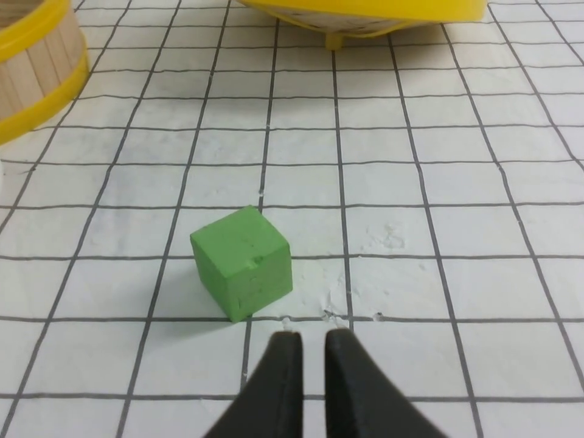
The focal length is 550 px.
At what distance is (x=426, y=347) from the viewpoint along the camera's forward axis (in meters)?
0.247

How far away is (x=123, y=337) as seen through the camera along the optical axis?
25.5 cm

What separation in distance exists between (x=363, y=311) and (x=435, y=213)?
8.2 centimetres

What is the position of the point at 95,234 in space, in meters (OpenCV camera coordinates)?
(-0.109, 0.009, 0.306)

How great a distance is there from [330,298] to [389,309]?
1.13 inches

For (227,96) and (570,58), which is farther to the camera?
(570,58)

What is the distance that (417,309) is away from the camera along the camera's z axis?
26.2cm

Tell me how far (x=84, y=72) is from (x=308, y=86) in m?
0.173

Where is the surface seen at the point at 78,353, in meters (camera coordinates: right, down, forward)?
(-0.097, 0.061, 0.250)

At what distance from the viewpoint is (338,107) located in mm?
397

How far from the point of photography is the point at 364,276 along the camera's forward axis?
0.278 meters

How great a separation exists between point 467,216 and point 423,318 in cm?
7.8

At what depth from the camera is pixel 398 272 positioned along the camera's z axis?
0.279 meters

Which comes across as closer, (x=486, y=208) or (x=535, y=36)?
(x=486, y=208)

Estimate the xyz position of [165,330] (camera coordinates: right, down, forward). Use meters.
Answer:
(-0.059, 0.052, 0.257)

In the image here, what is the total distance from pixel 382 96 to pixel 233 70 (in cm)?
12.1

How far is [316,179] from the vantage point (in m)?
0.337

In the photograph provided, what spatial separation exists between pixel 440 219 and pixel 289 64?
0.671 feet

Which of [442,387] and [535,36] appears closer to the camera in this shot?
[442,387]

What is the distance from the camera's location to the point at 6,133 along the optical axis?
37.0 cm

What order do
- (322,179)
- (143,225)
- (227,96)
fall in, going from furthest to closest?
(227,96), (322,179), (143,225)

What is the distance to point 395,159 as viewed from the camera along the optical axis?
34.8 cm

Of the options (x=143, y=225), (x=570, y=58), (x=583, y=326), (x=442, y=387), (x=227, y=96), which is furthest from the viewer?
(x=570, y=58)
